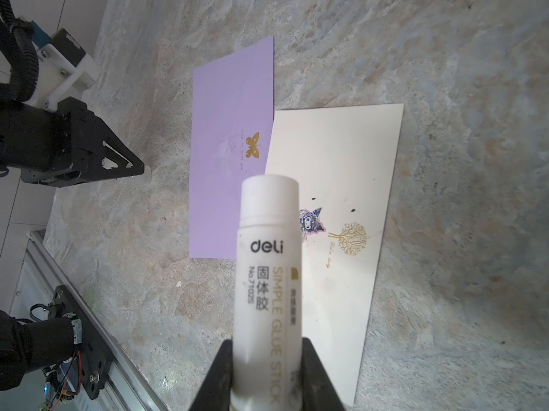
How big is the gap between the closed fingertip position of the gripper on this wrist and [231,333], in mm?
158

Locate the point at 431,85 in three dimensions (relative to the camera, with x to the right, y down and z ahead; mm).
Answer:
(115, -82, 185)

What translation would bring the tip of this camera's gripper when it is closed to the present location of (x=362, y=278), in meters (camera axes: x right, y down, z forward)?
(0.075, -0.002, 0.091)

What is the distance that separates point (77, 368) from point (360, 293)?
43.0 centimetres

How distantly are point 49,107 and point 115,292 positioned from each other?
0.787ft

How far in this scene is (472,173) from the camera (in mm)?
166

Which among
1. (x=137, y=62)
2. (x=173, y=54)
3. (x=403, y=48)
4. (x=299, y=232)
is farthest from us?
(x=137, y=62)

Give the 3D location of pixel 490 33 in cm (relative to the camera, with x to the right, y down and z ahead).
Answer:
(14.5, -10.8, 17.5)

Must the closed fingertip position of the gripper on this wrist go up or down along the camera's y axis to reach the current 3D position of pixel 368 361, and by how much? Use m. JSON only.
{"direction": "down", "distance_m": 0.054}

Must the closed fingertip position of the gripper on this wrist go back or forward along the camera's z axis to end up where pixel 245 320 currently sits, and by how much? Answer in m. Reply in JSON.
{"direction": "back", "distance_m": 0.017}

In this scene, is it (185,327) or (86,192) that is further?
(86,192)

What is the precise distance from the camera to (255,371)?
0.07m

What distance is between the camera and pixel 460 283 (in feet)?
0.52

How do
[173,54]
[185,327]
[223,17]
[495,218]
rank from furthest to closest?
[173,54]
[223,17]
[185,327]
[495,218]

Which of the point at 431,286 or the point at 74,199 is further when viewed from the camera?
the point at 74,199

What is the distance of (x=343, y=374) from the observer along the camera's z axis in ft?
0.58

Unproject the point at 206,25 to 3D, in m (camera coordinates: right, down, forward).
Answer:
(-0.091, -0.219, 0.313)

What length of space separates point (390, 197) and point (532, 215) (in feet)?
0.25

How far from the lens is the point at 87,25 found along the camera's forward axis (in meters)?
0.50

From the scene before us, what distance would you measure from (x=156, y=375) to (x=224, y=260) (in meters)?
0.17

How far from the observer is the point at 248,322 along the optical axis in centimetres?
7.3

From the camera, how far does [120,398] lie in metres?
0.29

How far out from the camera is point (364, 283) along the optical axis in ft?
0.59

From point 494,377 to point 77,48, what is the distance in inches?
17.32

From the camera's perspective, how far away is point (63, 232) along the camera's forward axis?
431 mm

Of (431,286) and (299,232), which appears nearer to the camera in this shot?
(299,232)

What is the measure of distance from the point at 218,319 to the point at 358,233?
166 mm
